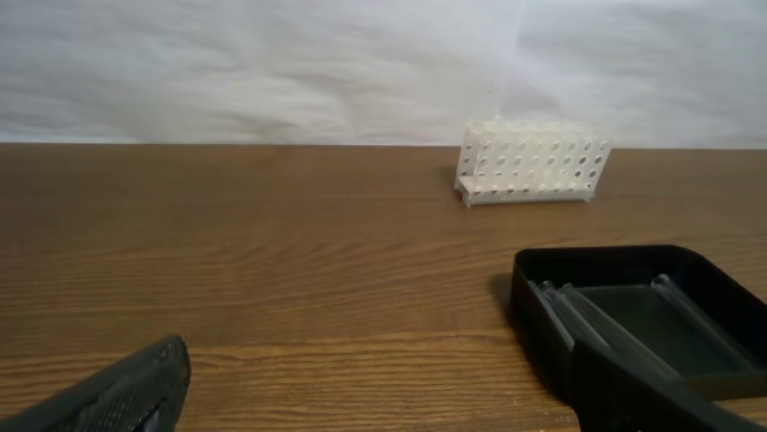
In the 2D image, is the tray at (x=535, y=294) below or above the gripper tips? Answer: above
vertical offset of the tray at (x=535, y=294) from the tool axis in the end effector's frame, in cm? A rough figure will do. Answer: down by 11
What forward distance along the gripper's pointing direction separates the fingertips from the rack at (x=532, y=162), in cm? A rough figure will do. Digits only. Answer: 37
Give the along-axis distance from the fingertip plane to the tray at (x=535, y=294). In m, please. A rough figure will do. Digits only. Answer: 0.17
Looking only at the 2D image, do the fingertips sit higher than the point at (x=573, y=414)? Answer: yes
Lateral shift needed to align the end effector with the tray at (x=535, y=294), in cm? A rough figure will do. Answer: right by 11
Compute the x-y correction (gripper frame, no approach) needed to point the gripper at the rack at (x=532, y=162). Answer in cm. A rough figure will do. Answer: right by 17, down by 7
